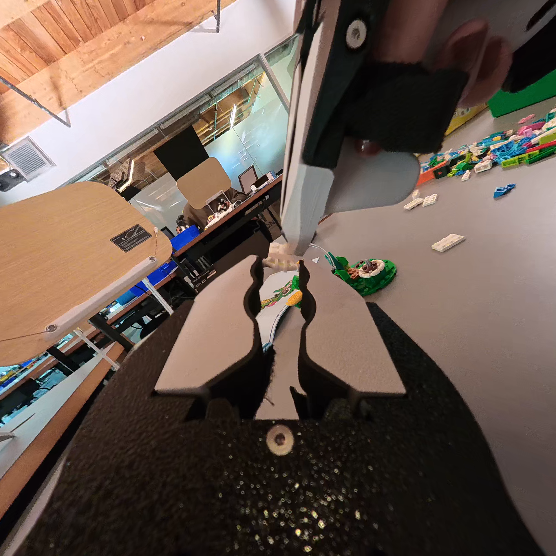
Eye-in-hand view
### Tell me the distance from the viewpoint to point (457,315). Use a full sentence.
The range from the camera to point (457,315) is 17.2 centimeters.

### From where the camera is, is point (13,134) the more distant one compared to point (29,21)? Yes or no?
yes

### Compute the depth of point (395,62) in camera coordinates. Use a full sentence.
Seen from the camera, point (395,62) lies at a depth of 7.6 centimeters.

### Point (388,222) vs point (337,111): how much deeper into the scene is the first? Use a full sentence.
The additional distance from the camera to point (388,222), beyond point (337,111), is 28.7 centimeters.

